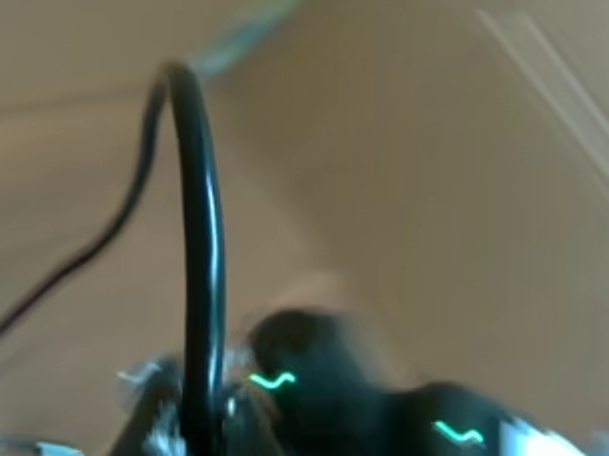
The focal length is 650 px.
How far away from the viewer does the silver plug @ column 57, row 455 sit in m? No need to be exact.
0.58m
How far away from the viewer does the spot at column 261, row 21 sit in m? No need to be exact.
1.06m
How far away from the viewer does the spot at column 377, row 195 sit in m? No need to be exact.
1.09m
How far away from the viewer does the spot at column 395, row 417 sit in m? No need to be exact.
0.43m
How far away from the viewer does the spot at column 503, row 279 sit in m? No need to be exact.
1.05m
